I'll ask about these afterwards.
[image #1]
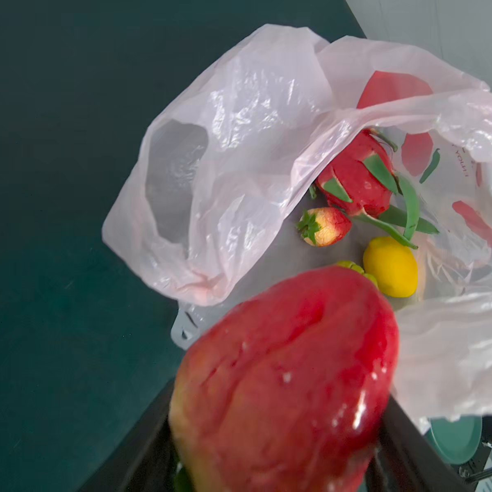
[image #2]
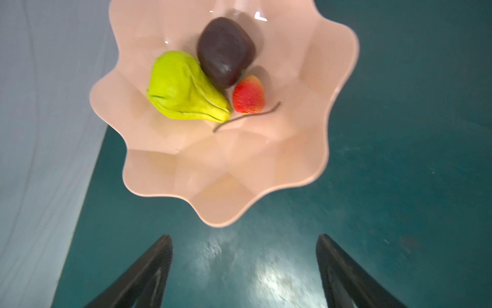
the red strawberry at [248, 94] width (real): 34mm
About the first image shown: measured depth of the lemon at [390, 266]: 353mm
